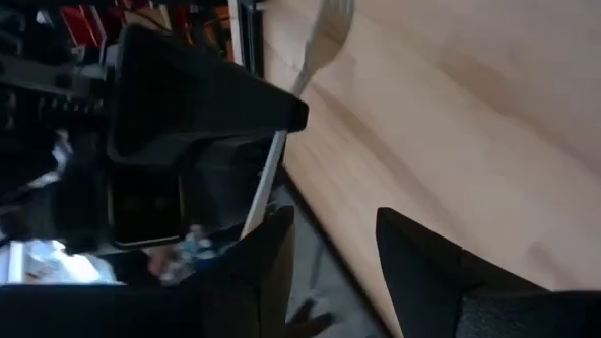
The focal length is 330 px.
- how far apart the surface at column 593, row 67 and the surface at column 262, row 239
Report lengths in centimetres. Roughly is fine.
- about 21 cm
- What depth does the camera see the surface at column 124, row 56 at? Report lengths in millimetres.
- about 134 mm
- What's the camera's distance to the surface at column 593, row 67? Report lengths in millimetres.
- about 173 mm
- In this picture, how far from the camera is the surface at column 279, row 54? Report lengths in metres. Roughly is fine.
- about 0.56 m
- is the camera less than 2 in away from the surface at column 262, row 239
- no
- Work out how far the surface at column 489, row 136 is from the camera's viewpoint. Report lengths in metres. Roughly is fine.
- about 0.24 m
